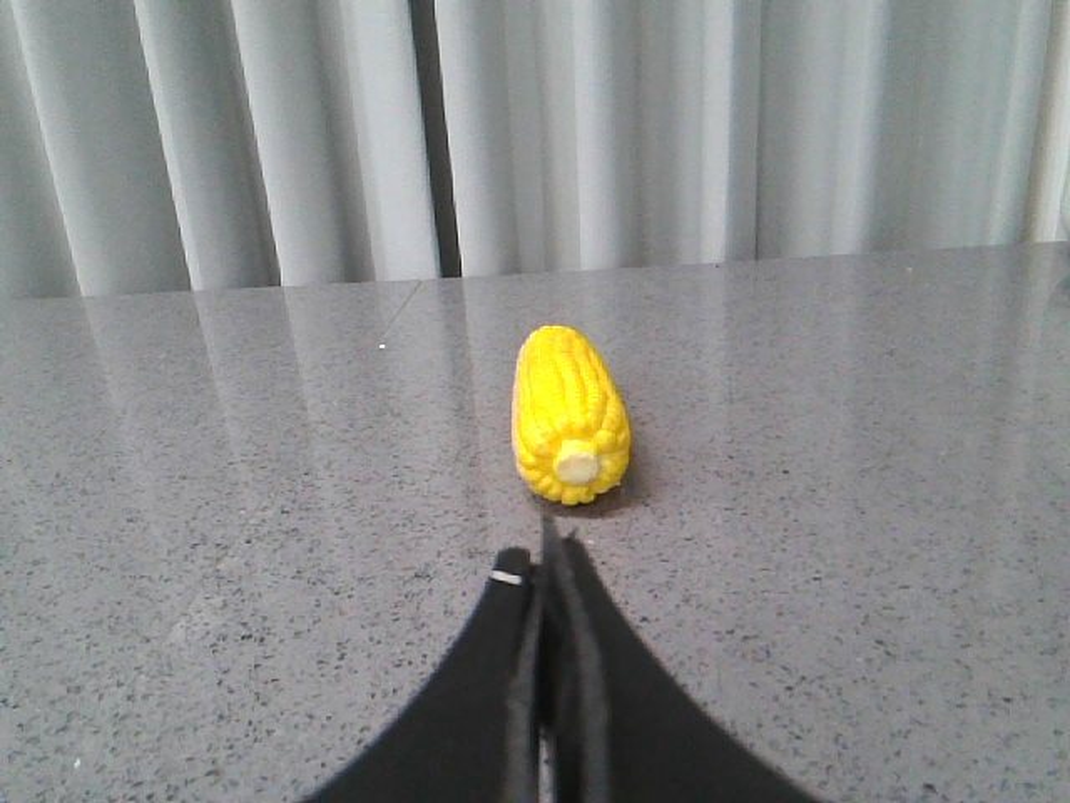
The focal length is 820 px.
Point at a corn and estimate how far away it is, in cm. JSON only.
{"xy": [570, 417], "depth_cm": 33.7}
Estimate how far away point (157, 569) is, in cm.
32.9
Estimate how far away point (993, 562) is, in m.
0.296
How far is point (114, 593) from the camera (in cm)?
31.6
